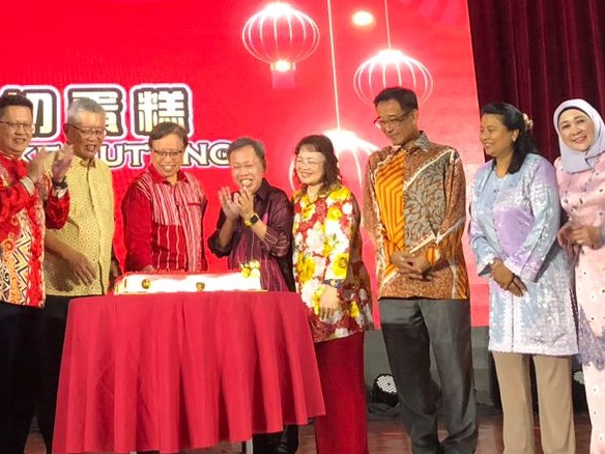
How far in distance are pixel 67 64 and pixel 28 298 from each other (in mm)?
2607

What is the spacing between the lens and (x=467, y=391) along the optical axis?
3.52 m

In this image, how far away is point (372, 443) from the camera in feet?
15.1

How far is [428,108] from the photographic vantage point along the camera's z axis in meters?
5.61

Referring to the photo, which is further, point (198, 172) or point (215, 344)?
point (198, 172)

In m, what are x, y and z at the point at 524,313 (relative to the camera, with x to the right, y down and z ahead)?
(0.79, 0.31, 3.34)

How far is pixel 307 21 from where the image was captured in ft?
18.2

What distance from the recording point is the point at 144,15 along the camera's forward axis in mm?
5452

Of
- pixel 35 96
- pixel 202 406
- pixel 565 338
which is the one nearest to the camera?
pixel 202 406

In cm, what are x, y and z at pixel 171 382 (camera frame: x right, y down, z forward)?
(-38, 46, 270)

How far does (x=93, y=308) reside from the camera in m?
2.80

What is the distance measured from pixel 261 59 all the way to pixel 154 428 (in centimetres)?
321

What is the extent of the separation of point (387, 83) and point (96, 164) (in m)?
2.39

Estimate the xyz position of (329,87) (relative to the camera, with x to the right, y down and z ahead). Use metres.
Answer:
(0.16, -0.84, 5.54)

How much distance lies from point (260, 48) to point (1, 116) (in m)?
2.50

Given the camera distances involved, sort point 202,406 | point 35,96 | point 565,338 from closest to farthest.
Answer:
point 202,406 < point 565,338 < point 35,96

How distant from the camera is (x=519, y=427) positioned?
11.0 feet

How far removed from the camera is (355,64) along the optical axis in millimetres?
5584

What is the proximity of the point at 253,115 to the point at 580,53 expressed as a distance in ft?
8.36

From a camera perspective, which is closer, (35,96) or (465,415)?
(465,415)

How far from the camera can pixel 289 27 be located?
5508 millimetres

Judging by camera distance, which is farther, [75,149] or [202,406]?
[75,149]

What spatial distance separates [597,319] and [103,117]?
199 centimetres
